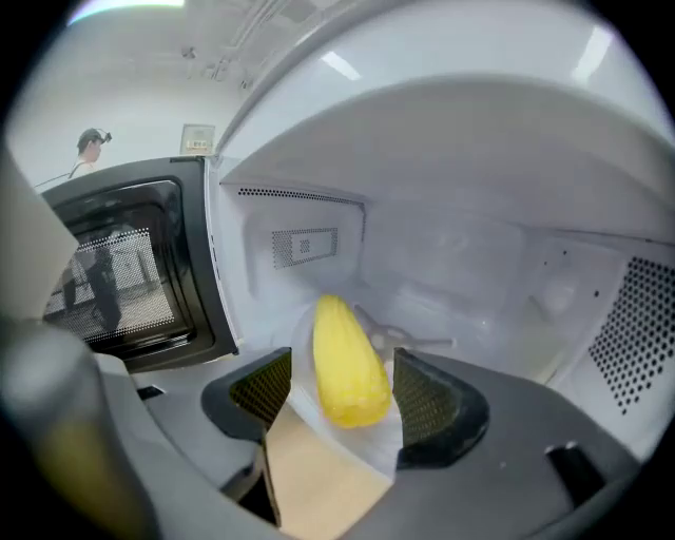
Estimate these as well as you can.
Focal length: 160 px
Query: Work out how far the spot at pixel (243, 143) is from the camera's viewpoint. (Unit: cm) No need to be exact.
Result: 7
Query: Quick one: the spot at pixel (229, 231) or the spot at pixel (255, 275), which is farther out from the camera?
Result: spot at pixel (255, 275)
Query: Distance of the spot at pixel (196, 345) from the lens? (Unit: cm) No need to be exact.
Result: 15
